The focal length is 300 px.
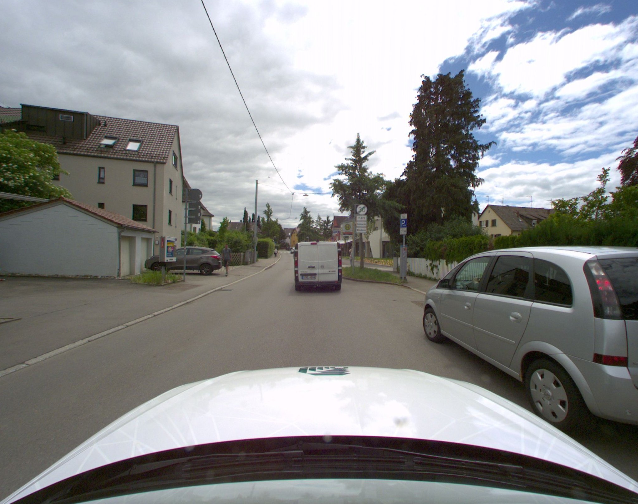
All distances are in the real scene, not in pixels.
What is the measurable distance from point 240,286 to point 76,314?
23.5ft

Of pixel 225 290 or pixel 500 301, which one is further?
pixel 225 290

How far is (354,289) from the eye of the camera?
12.2 metres

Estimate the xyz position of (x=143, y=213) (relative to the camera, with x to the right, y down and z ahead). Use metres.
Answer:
(-16.17, -3.45, 28.00)

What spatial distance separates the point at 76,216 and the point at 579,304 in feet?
55.1

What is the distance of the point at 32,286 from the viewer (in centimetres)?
1081

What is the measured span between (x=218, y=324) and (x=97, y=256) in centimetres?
1043

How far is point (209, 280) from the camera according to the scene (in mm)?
15574

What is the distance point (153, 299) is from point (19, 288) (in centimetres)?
521

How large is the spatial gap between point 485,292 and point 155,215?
26.1m

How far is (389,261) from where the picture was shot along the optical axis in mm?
37292

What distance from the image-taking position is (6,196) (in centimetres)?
467

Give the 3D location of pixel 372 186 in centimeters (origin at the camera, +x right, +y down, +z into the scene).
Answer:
(318, -381, 1791)

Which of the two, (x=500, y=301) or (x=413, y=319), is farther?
(x=413, y=319)

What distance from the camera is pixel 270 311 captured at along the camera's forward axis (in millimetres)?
7953

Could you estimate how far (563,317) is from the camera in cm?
252

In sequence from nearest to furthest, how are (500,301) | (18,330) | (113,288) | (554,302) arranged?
(554,302), (500,301), (18,330), (113,288)

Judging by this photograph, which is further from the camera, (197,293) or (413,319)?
(197,293)

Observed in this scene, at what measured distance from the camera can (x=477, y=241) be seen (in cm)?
1181

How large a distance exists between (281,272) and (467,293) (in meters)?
19.2

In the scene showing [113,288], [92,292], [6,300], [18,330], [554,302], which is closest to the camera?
[554,302]

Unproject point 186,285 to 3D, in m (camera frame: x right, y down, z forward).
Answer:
(-5.55, 1.37, 12.71)

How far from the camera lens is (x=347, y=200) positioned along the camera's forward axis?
17.5 m
